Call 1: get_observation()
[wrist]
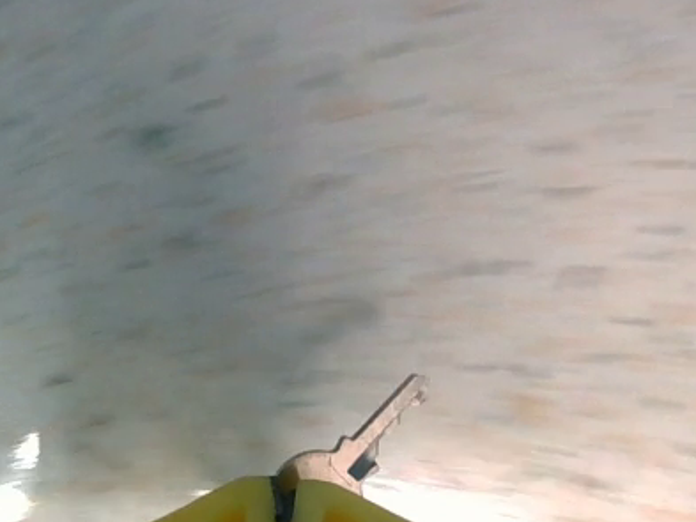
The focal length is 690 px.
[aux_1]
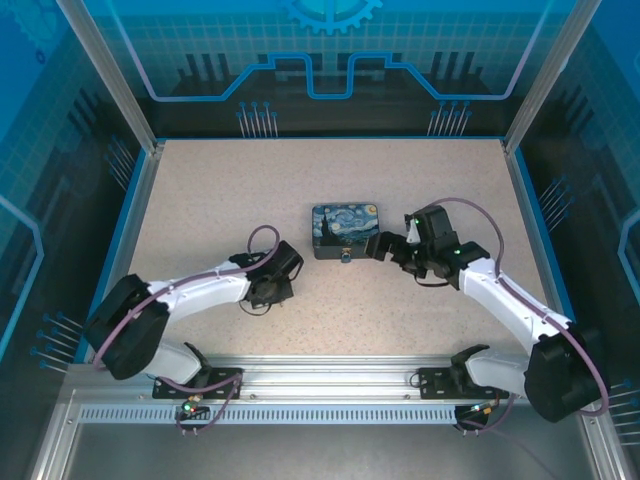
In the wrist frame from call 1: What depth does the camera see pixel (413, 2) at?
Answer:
4.2 inches.
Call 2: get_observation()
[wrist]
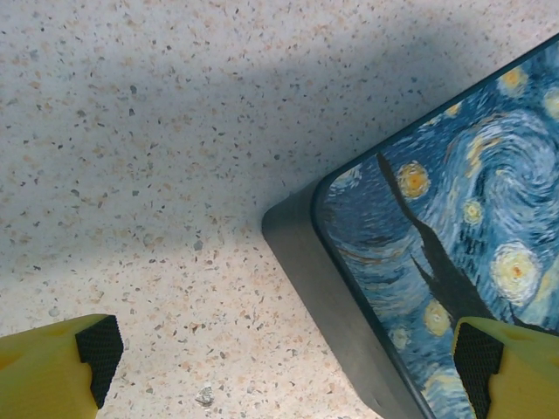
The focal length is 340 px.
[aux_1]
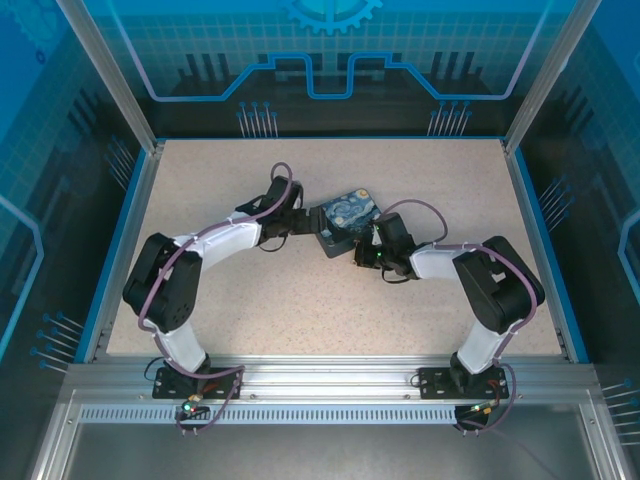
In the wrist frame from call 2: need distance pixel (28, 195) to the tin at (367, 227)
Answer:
5.7 inches.
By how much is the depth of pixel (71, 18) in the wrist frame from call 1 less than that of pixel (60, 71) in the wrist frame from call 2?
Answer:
2.5 inches.
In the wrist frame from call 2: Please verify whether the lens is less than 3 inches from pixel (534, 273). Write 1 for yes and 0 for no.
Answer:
0
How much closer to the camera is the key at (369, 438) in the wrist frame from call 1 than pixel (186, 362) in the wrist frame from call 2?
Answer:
1.7 inches.
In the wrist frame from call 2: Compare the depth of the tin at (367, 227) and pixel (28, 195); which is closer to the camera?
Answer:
The tin at (367, 227).
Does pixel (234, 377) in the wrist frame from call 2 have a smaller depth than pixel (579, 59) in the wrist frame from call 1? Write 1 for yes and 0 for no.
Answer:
0
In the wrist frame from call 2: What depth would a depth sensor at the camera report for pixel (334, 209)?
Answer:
4.3 inches.
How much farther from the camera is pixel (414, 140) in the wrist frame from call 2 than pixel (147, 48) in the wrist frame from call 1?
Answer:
0.9 inches.
